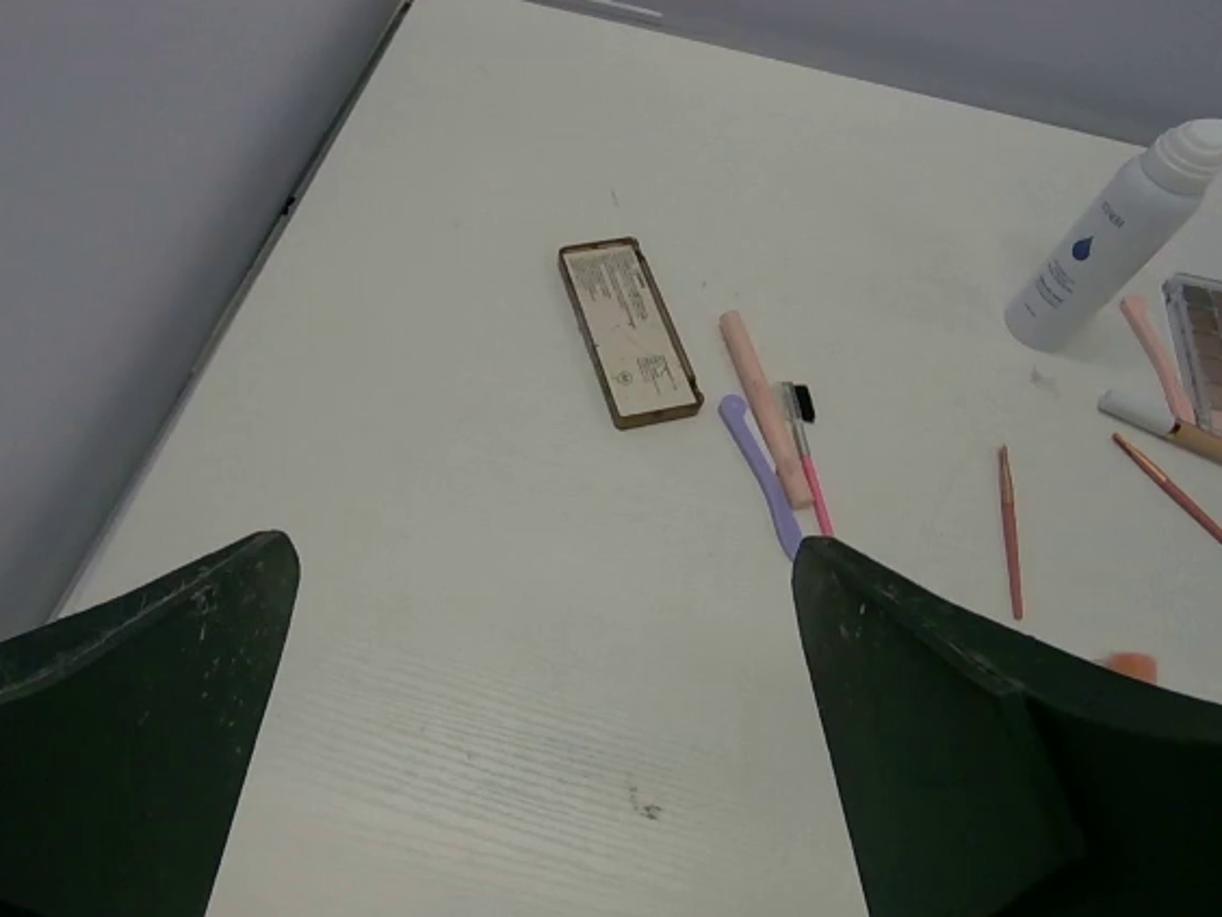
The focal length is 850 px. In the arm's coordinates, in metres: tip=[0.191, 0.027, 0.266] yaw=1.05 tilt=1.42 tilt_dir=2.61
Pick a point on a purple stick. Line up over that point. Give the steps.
Purple stick: at (763, 473)
Spot straight below the gripper: (513, 794)
Gap right in the picture ≈ 0.130 m
Gap up in the picture ≈ 0.167 m
Picture right, in the arm's axes = (cos(yaw), sin(yaw)) = (cos(1.05), sin(1.05)) = (0.498, 0.867)
Picture up, in the arm's axes = (-sin(yaw), cos(yaw)) = (-0.867, 0.498)
Move = gap right × picture right + gap up × picture up = 0.130 × (0.498, 0.867) + 0.167 × (-0.867, 0.498) = (-0.080, 0.196) m
Target = tip + move = (0.191, 0.027) + (-0.080, 0.196) = (0.111, 0.223) m
Distance to move = √((-0.080)² + 0.196²) = 0.212 m
Lined up before the move (within 0.02 m)? 0.212 ≥ 0.02, so no
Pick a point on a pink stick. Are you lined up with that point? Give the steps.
Pink stick: at (768, 412)
Spot straight below the gripper: (513, 794)
Gap right in the picture ≈ 0.135 m
Gap up in the picture ≈ 0.204 m
Picture right, in the arm's axes = (cos(yaw), sin(yaw)) = (cos(1.05), sin(1.05)) = (0.498, 0.867)
Picture up, in the arm's axes = (-sin(yaw), cos(yaw)) = (-0.867, 0.498)
Move = gap right × picture right + gap up × picture up = 0.135 × (0.498, 0.867) + 0.204 × (-0.867, 0.498) = (-0.110, 0.219) m
Target = tip + move = (0.191, 0.027) + (-0.110, 0.219) = (0.081, 0.246) m
Distance to move = √((-0.110)² + 0.219²) = 0.245 m
Lined up (within 0.02 m)? 0.245 ≥ 0.02, so no
